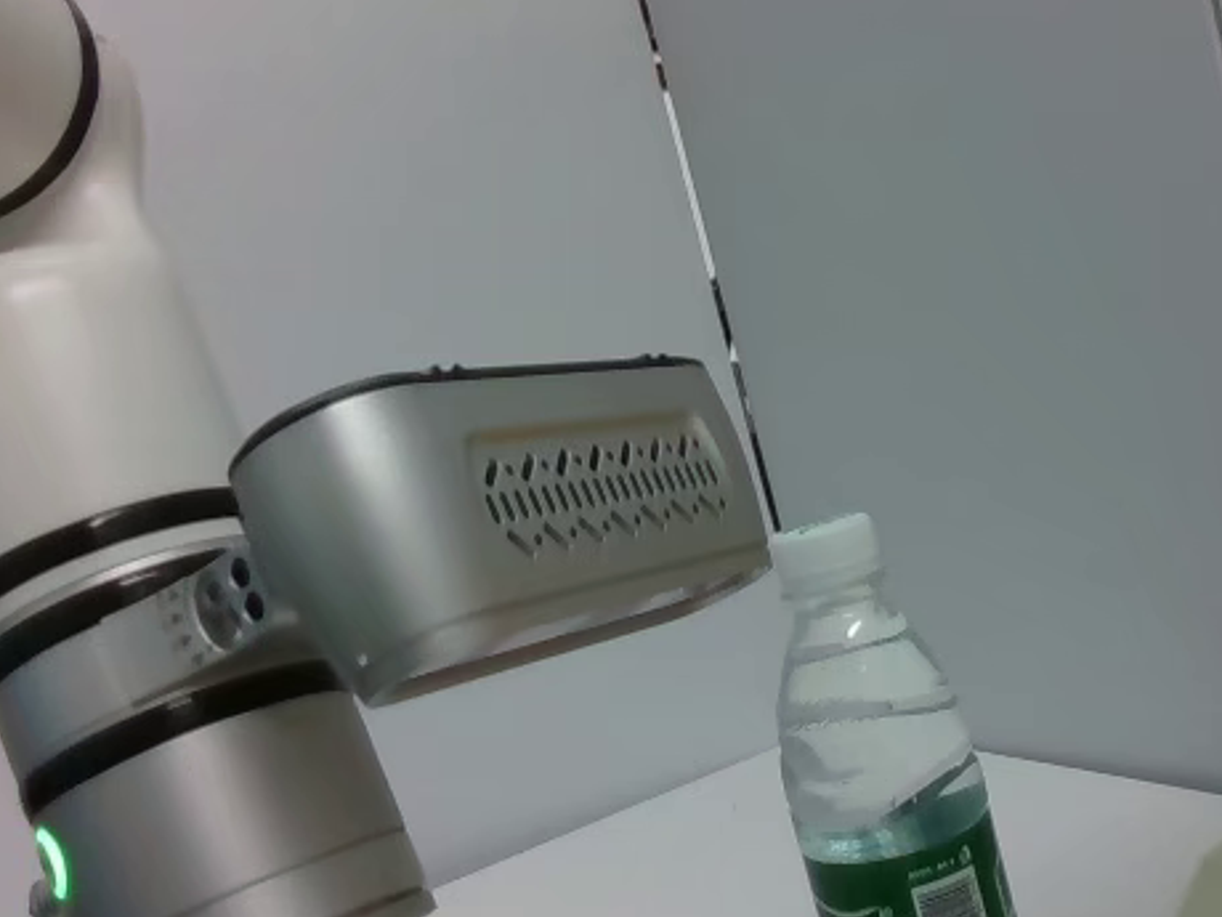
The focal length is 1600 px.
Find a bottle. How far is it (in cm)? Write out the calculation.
Location: (899, 822)
Edges: (796, 830), (984, 783)
Size in pixels = √((984 − 796)² + (830 − 783)²) = 194 px
Real size ≈ 5.8 cm
Distance = focal length × real size / size in pixels = 1600 × 5.8 / 194 = 47.8 cm
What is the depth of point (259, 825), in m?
0.293
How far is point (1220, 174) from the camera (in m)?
0.605
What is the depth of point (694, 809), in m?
0.864
